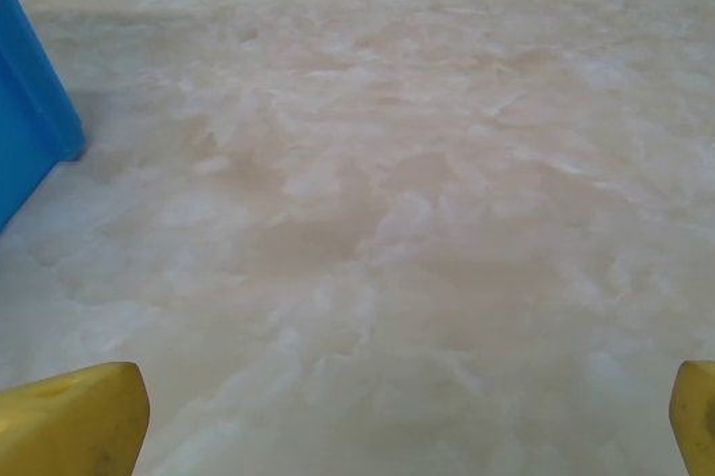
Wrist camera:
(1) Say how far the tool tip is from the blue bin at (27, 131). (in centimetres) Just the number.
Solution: 24.2
